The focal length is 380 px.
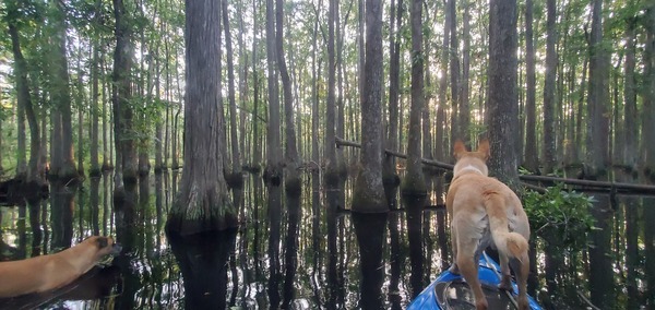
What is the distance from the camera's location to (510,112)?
764 centimetres

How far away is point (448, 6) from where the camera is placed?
1862 cm

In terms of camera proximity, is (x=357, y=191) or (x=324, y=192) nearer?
(x=357, y=191)

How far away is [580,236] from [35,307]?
8.56 m

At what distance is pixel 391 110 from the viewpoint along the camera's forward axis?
15977 mm

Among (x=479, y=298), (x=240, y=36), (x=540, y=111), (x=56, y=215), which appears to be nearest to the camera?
(x=479, y=298)

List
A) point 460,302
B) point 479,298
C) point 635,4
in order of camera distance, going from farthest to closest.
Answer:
point 635,4
point 460,302
point 479,298

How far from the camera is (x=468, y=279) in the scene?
2582mm

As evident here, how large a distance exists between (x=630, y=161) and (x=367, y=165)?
1856 cm

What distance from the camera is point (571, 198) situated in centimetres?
777

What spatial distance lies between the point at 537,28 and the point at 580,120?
660 centimetres

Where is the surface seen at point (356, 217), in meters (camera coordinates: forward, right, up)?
(9.28, 0.71, -1.53)

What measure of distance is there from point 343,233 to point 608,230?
5286 mm

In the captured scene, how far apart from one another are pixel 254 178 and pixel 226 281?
1893 cm

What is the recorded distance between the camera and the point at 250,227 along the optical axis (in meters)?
8.55

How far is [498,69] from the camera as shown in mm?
7730

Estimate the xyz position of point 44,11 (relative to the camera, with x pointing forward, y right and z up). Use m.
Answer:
(10.46, -7.79, 3.95)

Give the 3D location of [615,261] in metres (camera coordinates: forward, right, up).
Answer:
(5.57, 4.21, -1.56)

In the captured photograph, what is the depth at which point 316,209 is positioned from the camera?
11219 mm

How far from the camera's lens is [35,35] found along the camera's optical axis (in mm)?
12781

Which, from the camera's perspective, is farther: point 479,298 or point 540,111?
point 540,111

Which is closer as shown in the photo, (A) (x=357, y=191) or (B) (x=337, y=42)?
(A) (x=357, y=191)

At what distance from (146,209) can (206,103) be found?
5.12 m
